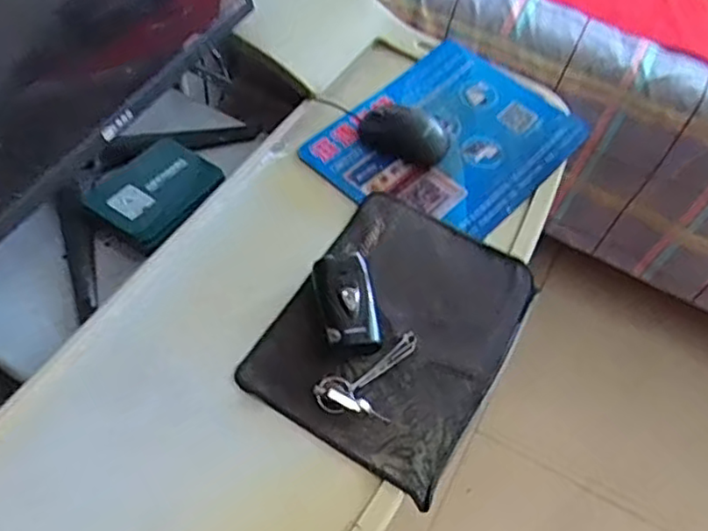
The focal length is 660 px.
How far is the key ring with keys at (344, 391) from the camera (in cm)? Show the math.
Opposite edges: (313, 396), (417, 339)
Real span ≈ 9.8 cm
Span in pixels = √((417 - 313)² + (396 - 339)²) = 119 px
Depth = focal length · real span / span in pixels = 660 · 9.8 / 119 = 54.4 cm
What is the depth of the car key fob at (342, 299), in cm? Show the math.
Opposite edges: (335, 255), (356, 347)
Real span ≈ 8.3 cm
Span in pixels = √((356 - 335)² + (347 - 255)²) = 94 px
Depth = focal length · real span / span in pixels = 660 · 8.3 / 94 = 58.3 cm
